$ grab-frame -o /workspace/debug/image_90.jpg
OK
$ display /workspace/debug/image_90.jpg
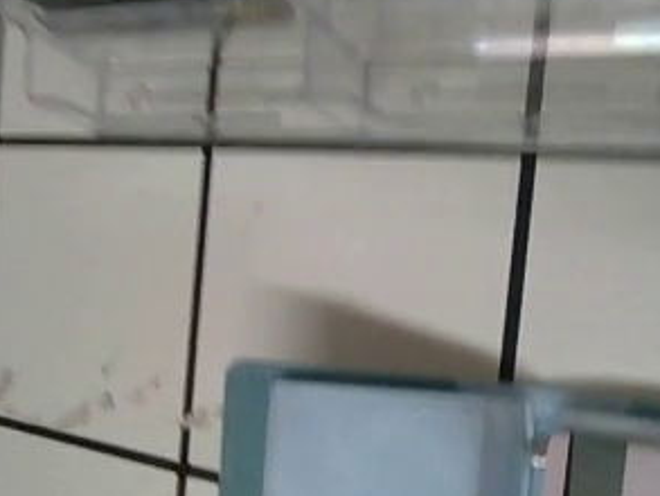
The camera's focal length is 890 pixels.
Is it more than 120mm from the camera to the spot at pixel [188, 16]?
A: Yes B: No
A
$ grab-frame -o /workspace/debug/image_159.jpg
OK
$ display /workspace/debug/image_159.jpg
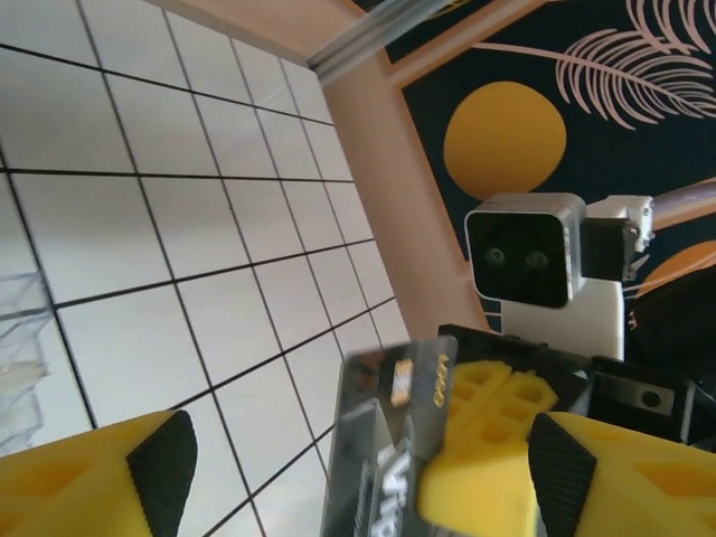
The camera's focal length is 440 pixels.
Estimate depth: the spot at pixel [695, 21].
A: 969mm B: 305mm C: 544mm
C
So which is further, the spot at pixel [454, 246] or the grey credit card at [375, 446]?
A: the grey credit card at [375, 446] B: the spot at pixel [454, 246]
B
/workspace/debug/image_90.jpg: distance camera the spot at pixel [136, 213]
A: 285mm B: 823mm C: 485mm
A
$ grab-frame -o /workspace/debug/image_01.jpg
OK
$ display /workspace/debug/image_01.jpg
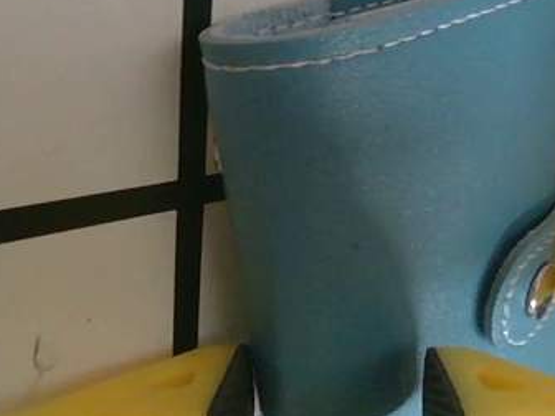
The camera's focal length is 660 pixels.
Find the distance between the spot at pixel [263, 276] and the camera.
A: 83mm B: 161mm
A
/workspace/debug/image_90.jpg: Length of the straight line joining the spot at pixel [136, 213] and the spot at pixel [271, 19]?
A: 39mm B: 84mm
B
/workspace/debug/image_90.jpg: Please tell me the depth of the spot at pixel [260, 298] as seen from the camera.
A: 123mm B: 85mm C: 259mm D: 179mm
C
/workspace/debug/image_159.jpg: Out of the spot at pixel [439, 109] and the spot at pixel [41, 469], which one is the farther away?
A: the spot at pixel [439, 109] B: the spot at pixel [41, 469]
A
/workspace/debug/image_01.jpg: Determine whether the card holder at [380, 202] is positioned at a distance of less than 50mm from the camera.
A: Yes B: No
B
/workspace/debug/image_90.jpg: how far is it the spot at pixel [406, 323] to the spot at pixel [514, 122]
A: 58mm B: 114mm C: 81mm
A
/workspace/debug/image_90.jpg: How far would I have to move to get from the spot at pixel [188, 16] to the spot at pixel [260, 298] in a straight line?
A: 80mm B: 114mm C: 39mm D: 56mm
A
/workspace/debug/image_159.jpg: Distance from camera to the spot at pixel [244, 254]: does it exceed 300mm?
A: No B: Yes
B
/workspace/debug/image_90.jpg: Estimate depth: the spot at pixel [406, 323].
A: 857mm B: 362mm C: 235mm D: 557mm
C
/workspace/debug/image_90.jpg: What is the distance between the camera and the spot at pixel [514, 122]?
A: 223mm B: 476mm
A
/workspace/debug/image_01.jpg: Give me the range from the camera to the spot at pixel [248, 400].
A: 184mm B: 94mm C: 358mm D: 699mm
B
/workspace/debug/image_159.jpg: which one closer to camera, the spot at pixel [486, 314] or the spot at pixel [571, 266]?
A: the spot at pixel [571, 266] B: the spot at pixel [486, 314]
A
